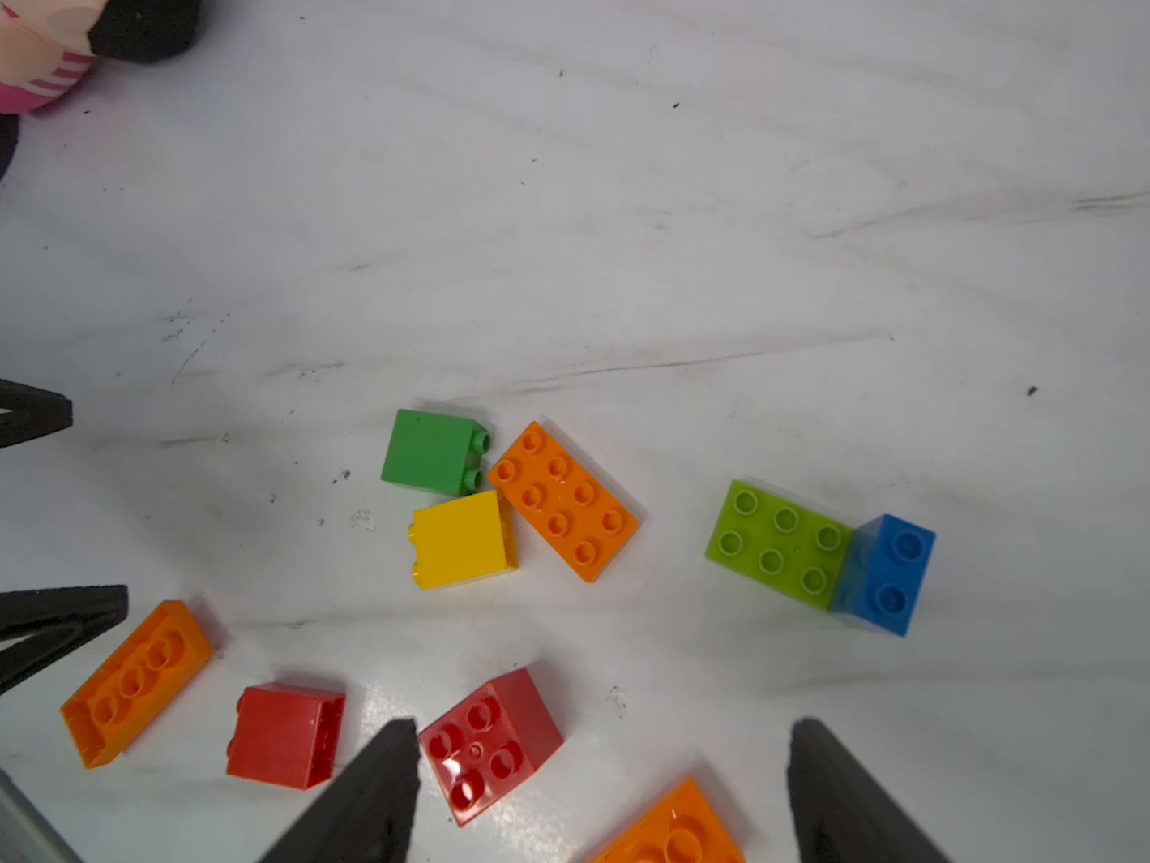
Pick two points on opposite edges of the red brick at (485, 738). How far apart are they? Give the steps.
Physical size ~ 3.3 cm
Opposite edges: (459, 703), (520, 785)
Size in the image = sqrt((520 - 459)**2 + (785 - 703)**2) = 102 px
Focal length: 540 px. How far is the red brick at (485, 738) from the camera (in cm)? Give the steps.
Depth = focal length * physical size / size in the image = 540 * 3.3 / 102 = 17.5 cm
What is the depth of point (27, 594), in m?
0.15
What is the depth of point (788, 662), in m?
0.21
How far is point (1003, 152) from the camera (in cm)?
24.5
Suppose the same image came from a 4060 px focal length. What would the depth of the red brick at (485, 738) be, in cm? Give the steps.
Depth = focal length * physical size / size in the image = 4060 * 3.3 / 102 = 131.4 cm
